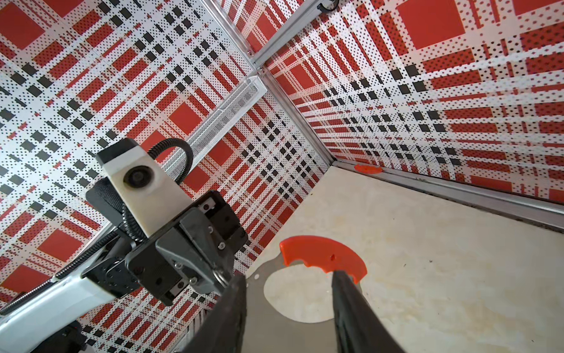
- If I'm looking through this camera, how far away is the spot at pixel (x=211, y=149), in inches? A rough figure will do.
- 28 in
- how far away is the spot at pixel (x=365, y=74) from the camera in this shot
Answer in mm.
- 438 mm
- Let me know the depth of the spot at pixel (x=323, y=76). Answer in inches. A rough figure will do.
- 21 in
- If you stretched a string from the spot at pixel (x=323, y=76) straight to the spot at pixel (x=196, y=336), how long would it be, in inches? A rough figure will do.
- 22 in
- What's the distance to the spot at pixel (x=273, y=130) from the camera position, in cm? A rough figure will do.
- 79 cm
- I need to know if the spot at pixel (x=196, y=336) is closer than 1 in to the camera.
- no
